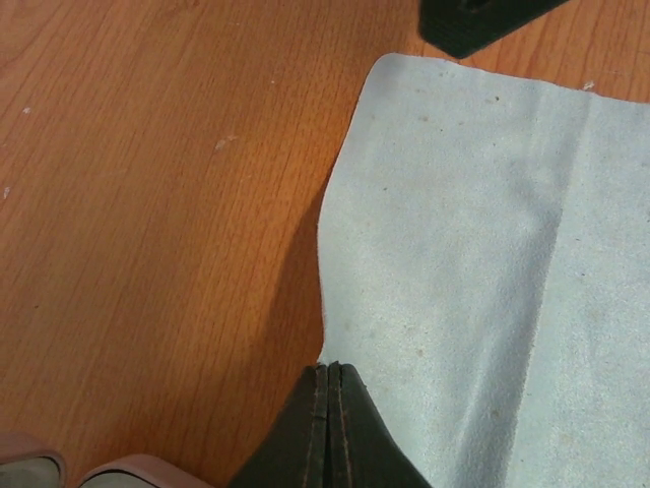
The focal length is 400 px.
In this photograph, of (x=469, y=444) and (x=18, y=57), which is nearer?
(x=469, y=444)

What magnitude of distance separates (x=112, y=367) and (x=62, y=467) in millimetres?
30

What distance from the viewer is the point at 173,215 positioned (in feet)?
0.455

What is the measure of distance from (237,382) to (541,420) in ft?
0.287

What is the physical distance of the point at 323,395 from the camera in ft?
0.257

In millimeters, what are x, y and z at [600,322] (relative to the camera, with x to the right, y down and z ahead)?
(81, 22, 114)

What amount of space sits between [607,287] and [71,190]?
18.3 centimetres

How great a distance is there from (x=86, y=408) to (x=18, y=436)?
0.023 meters

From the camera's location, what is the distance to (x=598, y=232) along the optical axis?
0.397ft

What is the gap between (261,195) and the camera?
0.137 m

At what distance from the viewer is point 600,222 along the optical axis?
4.80 inches

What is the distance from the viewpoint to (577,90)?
135 mm

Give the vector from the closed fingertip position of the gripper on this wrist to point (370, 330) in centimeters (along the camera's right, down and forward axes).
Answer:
(1.3, -0.9, 2.5)

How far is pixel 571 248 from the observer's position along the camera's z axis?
0.120 metres

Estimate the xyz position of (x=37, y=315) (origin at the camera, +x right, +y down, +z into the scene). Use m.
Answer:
(-0.097, 0.024, 0.134)

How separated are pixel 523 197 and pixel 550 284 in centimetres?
2.9

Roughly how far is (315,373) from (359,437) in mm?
27

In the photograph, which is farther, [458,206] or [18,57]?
[18,57]

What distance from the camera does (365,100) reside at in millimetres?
143

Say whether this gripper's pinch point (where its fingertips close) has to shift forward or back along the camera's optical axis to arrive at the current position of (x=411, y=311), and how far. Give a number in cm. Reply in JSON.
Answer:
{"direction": "forward", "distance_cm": 2.6}

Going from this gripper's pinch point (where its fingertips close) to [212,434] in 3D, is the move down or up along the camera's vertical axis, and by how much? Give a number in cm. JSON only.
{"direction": "down", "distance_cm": 2.1}

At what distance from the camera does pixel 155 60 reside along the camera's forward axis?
0.158m

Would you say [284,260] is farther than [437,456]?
Yes

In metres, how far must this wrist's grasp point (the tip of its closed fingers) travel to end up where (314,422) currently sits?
0.028

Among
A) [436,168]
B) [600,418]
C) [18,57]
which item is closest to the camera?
[600,418]

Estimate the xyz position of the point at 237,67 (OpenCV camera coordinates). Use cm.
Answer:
(-3.3, -6.9, 15.3)

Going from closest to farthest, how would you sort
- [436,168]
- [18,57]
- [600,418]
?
1. [600,418]
2. [436,168]
3. [18,57]
